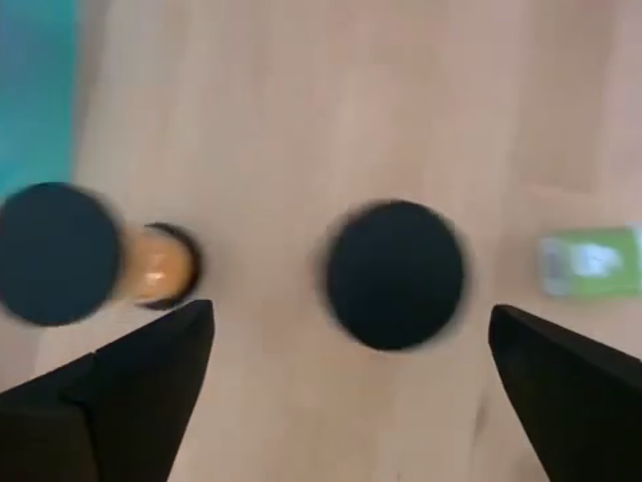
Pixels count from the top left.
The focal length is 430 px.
Depth comparison between the white-and-green cap at (601,261) and the surface at (51,261): which is farther?
the white-and-green cap at (601,261)

Depth comparison between the surface at (408,272) and the surface at (292,238): which is farther?
the surface at (292,238)

How far is it from the surface at (51,261) over to the white-and-green cap at (601,261), in centimeters?
22.0 cm

What's the camera depth reading for the surface at (185,102), in centimeters?
24.0 cm

Is distance camera to the surface at (276,161) smaller than 50 cm? Return a boolean.
true

